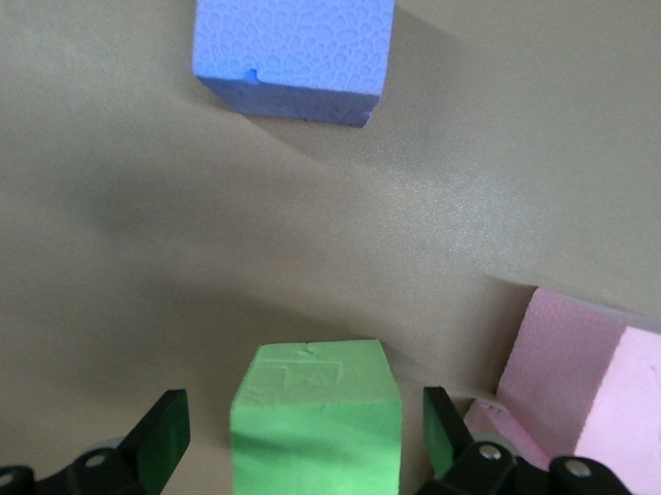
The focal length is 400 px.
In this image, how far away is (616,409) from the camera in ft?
0.47

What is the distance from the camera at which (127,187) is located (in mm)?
182

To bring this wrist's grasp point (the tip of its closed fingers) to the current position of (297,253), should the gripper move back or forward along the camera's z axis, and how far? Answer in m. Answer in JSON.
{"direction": "forward", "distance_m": 0.025}

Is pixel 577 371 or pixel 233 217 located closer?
pixel 577 371

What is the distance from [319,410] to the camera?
139mm

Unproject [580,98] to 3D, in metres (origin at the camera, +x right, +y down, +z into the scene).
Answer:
(0.115, -0.070, 0.183)

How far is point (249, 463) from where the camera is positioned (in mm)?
140

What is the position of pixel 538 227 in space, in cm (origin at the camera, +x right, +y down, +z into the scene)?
(9.9, -1.0, 19.1)

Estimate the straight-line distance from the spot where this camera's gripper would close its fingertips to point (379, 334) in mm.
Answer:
50

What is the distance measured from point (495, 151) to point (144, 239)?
0.17 metres

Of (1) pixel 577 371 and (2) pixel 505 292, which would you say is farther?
(2) pixel 505 292

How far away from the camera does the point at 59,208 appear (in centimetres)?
18.3

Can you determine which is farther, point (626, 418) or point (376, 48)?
point (626, 418)

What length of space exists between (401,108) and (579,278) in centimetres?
12.1

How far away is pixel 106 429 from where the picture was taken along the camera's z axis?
7.76 inches

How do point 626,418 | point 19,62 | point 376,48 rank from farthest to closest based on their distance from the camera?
point 19,62
point 626,418
point 376,48

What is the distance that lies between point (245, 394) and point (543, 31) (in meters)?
0.20

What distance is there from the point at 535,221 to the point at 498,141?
0.138 ft

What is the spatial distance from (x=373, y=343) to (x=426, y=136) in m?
0.10

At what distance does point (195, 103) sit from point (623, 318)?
0.20 metres

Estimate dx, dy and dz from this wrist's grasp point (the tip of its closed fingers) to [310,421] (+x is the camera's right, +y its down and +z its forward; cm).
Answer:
(0.3, 0.0, -2.5)

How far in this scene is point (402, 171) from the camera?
18.5 centimetres

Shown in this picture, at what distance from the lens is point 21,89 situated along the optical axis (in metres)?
0.18

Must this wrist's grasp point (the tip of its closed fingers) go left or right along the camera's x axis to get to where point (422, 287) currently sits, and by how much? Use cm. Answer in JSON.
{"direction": "right", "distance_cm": 5.4}

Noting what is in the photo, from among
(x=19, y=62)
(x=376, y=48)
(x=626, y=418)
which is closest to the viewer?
(x=376, y=48)

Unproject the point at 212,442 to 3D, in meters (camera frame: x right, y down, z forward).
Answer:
(-0.061, 0.098, 0.200)

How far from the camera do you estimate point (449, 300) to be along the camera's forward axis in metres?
0.19
